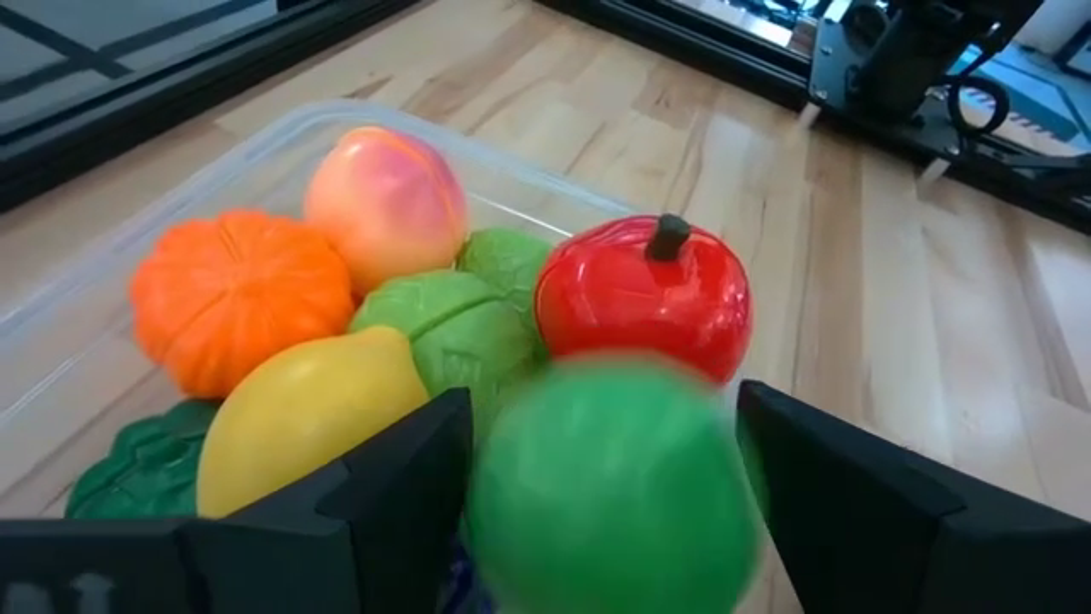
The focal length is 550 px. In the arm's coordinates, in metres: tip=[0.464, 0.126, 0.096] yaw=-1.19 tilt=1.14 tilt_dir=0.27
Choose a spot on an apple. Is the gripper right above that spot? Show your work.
Apple: pixel (645, 306)
Spot straight below the gripper: (601, 408)
Error right in the picture ≈ 0.011 m
Error up in the picture ≈ 0.027 m
Picture right, in the arm's axes = (cos(yaw), sin(yaw)) = (cos(-1.19), sin(-1.19)) = (0.372, -0.928)
Picture up, in the arm's axes = (-sin(yaw), cos(yaw)) = (0.928, 0.372)
Move = error right · picture right + error up · picture up = 0.011 · (0.372, -0.928) + 0.027 · (0.928, 0.372) = (0.029, 0.000) m
Target = tip + move = (0.464, 0.126) + (0.029, 0.000) = (0.493, 0.126) m
Distance to move = √(0.029² + 0.000²) = 0.029 m
Lined up (within 0.02 m)? 0.029 ≥ 0.02, so no
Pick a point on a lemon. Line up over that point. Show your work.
Lemon: pixel (316, 410)
Spot straight below the gripper: (601, 408)
Error right in the picture ≈ -0.053 m
Error up in the picture ≈ -0.004 m
Picture right, in the arm's axes = (cos(yaw), sin(yaw)) = (cos(-1.19), sin(-1.19)) = (0.372, -0.928)
Picture up, in the arm's axes = (-sin(yaw), cos(yaw)) = (0.928, 0.372)
Move = error right · picture right + error up · picture up = -0.053 · (0.372, -0.928) + (-0.004) · (0.928, 0.372) = (-0.023, 0.048) m
Target = tip + move = (0.464, 0.126) + (-0.023, 0.048) = (0.441, 0.174) m
Distance to move = √((-0.023)² + 0.048²) = 0.053 m
Lined up before the move (within 0.02 m)? 0.053 ≥ 0.02, so no
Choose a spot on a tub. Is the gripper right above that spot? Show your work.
Tub: pixel (256, 145)
Spot straight below the gripper: (601, 408)
Error right in the picture ≈ -0.141 m
Error up in the picture ≈ 0.188 m
Picture right, in the arm's axes = (cos(yaw), sin(yaw)) = (cos(-1.19), sin(-1.19)) = (0.372, -0.928)
Picture up, in the arm's axes = (-sin(yaw), cos(yaw)) = (0.928, 0.372)
Move = error right · picture right + error up · picture up = -0.141 · (0.372, -0.928) + 0.188 · (0.928, 0.372) = (0.122, 0.201) m
Target = tip + move = (0.464, 0.126) + (0.122, 0.201) = (0.586, 0.327) m
Distance to move = √(0.122² + 0.201²) = 0.235 m
Lined up (within 0.02 m)? 0.235 ≥ 0.02, so no
